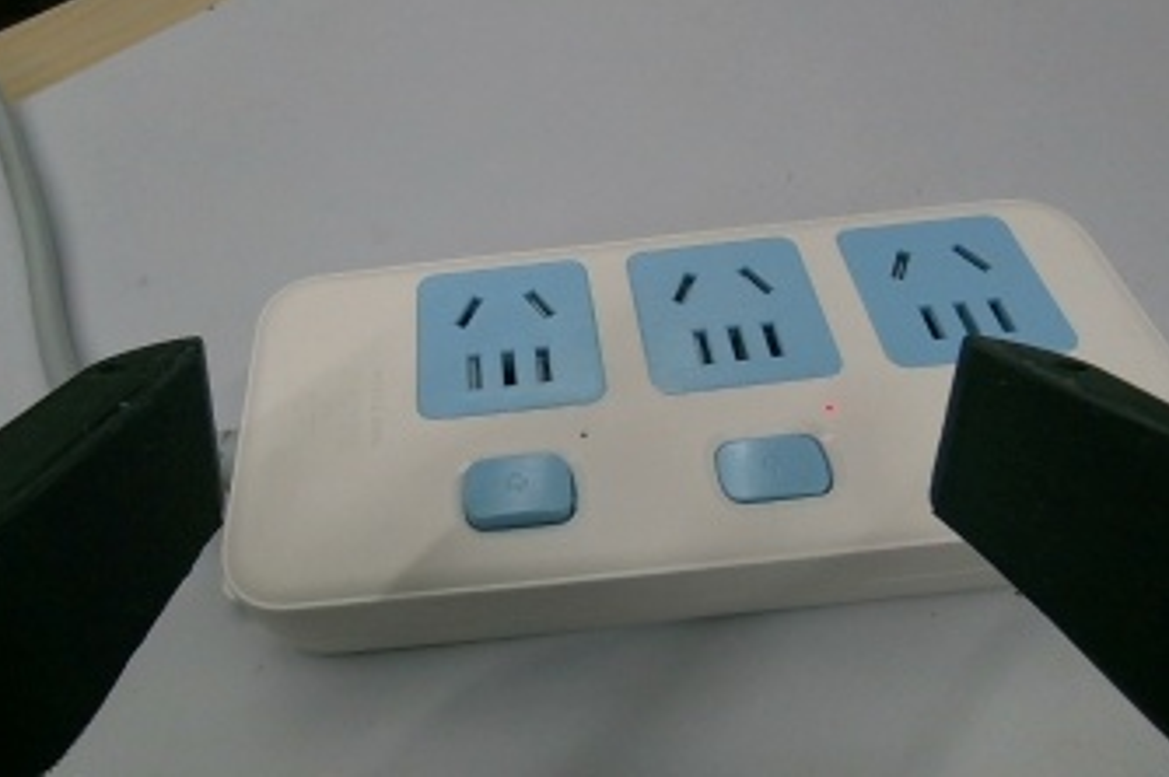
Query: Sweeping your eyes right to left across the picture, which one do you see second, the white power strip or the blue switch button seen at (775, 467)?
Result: the white power strip
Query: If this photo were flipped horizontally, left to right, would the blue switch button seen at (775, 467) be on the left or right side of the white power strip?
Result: left
